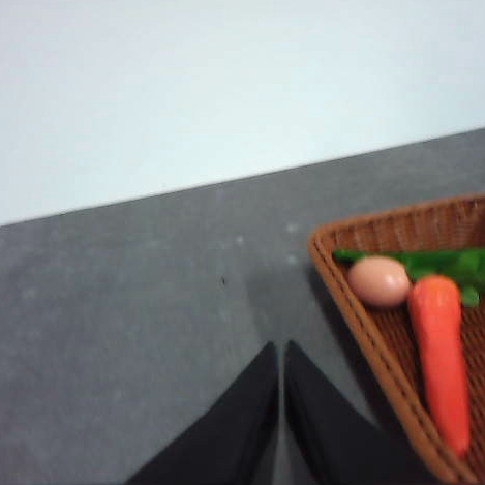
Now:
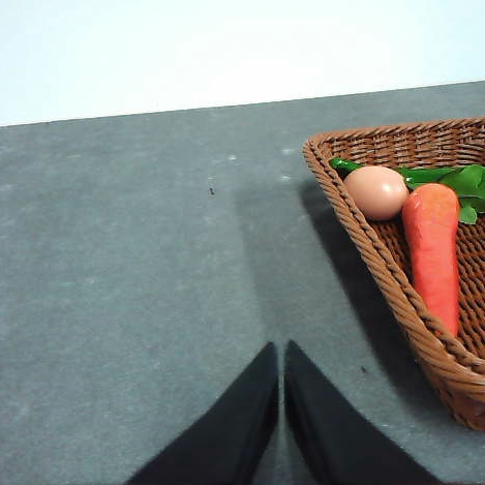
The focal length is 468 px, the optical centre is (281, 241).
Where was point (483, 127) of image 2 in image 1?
[476, 205]
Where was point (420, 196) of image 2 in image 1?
[422, 293]
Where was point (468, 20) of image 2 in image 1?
[452, 78]
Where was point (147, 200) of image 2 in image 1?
[163, 296]
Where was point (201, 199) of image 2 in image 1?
[214, 290]
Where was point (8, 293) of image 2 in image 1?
[43, 414]
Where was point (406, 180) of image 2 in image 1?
[408, 268]
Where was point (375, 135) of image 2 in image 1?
[375, 223]
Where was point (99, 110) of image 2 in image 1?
[110, 197]
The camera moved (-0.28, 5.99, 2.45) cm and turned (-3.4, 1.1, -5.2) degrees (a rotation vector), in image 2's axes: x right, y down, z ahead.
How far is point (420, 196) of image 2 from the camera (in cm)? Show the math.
Match in image 1: (422, 293)
Lens distortion: small
Without the rotation = (422, 293) rotated by (3.4, -1.1, 5.2) degrees = (408, 277)
Parallax in y = 277 - 196 = 81 px
Pixels from centre = 277 - 241 = 36 px
Depth = (focal length * move down - pixels from centre * move ahead) / parallax = (468 * 5.99 - 36 * 2.45) / 81 = (2803.32 - 88.2) / 81 = 2715.12 / 81 = 33.5 cm
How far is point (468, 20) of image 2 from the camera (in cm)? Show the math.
Match in image 1: (452, 78)
Lens distortion: small
Without the rotation = (452, 78) rotated by (3.4, -1.1, 5.2) degrees = (461, 64)
Parallax in y = 64 - 20 = 44 px
Pixels from centre = 64 - 241 = -177 px
Depth = (focal length * move down - pixels from centre * move ahead) / parallax = (468 * 5.99 - (-177) * 2.45) / 44 = (2803.32 - (-433.65)) / 44 = 3236.97 / 44 = 73.6 cm
